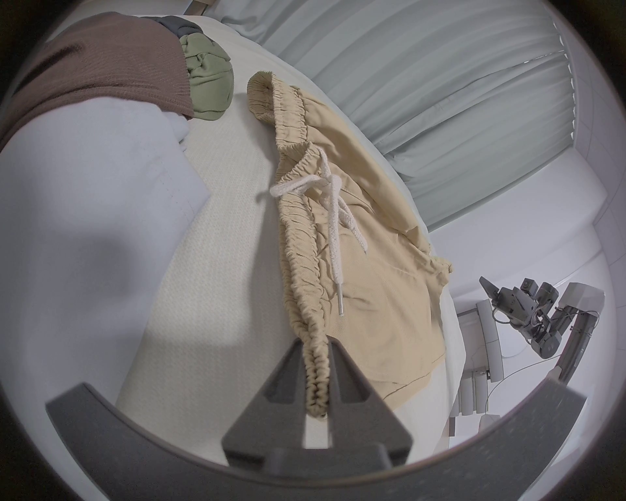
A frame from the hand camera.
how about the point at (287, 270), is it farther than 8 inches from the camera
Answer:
No.
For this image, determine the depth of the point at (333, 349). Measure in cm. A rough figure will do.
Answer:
8 centimeters.
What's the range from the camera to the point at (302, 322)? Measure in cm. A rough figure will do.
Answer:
8 centimeters.
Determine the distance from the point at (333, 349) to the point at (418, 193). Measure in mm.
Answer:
1830 millimeters.
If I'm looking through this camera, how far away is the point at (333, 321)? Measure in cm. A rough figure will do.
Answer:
10 centimeters.
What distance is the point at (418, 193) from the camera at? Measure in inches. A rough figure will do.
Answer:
57 inches.
